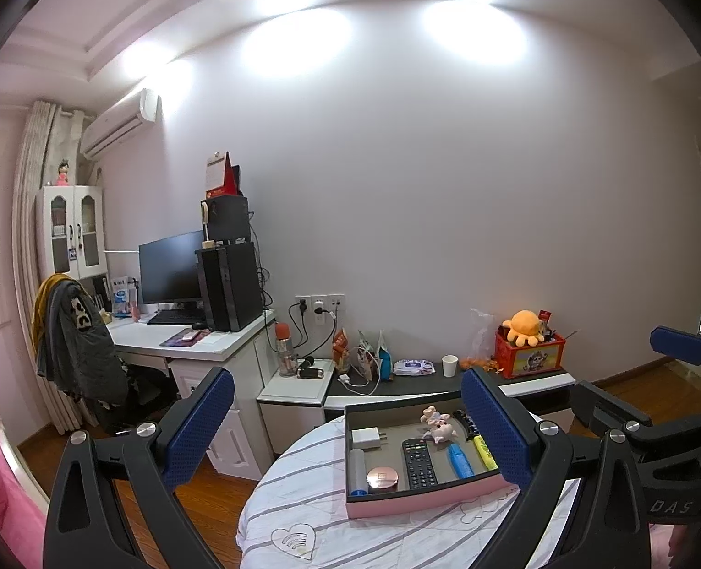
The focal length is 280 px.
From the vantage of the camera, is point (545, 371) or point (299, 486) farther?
point (545, 371)

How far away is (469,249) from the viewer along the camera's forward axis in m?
1.252

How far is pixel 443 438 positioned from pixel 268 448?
1.037 metres

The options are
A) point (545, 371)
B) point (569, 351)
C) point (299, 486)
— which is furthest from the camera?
point (569, 351)

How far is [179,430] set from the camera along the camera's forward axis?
66 millimetres

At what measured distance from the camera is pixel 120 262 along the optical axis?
5.136ft

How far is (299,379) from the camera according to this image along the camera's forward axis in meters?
1.262

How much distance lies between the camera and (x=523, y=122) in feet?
3.560

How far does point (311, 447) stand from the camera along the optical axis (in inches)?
18.72

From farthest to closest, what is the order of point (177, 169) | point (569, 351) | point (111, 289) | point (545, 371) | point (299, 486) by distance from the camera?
point (111, 289) > point (177, 169) > point (569, 351) > point (545, 371) > point (299, 486)

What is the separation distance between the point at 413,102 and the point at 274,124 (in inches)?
28.11

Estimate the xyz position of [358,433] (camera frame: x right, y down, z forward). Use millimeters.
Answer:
(16, 280, 480)

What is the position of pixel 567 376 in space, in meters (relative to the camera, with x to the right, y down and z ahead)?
(1.045, 0.434, 1.003)

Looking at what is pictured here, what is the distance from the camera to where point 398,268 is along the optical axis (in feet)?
4.321

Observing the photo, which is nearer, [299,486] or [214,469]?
[299,486]

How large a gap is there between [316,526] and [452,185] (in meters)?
1.337

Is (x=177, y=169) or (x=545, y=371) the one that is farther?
(x=177, y=169)

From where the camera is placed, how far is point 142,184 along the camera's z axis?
1.422 meters

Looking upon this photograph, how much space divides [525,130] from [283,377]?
176.4 centimetres

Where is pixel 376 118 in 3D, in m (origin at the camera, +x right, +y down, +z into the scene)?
(0.128, -0.804, 1.198)

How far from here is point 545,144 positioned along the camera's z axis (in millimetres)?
1088

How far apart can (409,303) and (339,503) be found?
107.4cm

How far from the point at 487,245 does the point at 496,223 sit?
12.0cm
